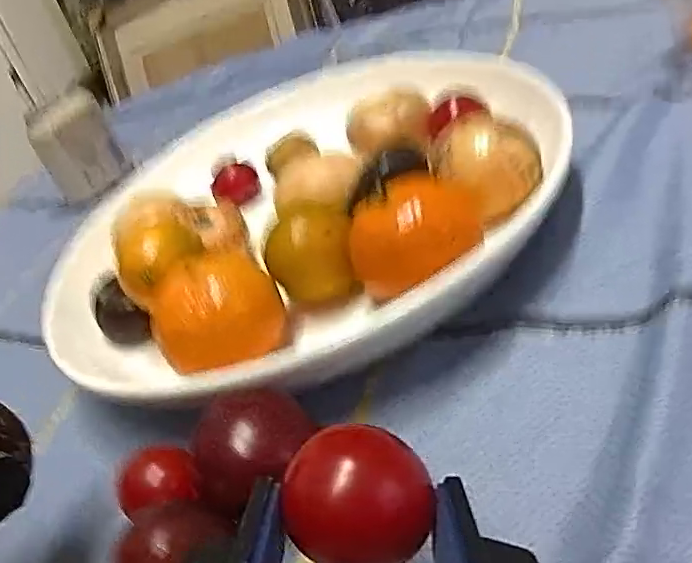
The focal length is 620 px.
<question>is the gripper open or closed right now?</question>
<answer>it's partly closed, with its fingers around a round red item.</answer>
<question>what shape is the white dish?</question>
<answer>a long oval</answer>
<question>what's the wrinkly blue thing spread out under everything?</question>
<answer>it's a blue cloth covering the surface.</answer>
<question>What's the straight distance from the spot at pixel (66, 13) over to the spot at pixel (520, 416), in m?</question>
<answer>1.720 m</answer>
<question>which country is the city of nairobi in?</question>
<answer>kenya</answer>
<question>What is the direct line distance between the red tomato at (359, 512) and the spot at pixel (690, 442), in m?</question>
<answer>0.100 m</answer>
